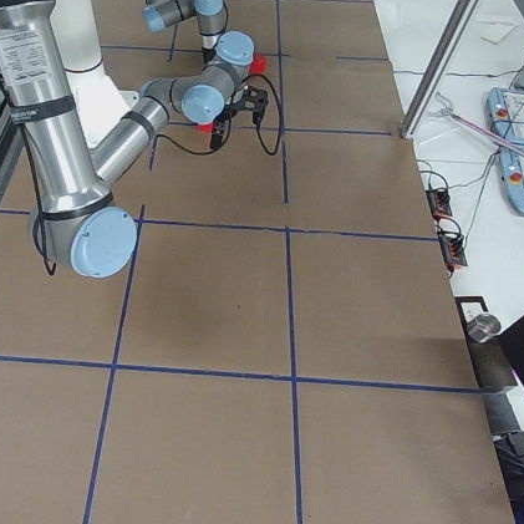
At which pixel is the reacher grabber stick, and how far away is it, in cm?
(476, 128), 161.0 cm
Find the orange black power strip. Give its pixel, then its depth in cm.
(452, 244), 128.9 cm
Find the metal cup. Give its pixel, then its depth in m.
(482, 327), 1.088 m
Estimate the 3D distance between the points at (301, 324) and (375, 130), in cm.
74.1
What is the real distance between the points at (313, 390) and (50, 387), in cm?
56.9
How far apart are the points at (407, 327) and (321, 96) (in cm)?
85.1
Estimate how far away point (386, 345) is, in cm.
105.4
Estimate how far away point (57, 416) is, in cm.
96.4
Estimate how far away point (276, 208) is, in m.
1.28
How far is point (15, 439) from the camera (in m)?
0.94
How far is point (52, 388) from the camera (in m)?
1.00
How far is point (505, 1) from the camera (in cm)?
211.3
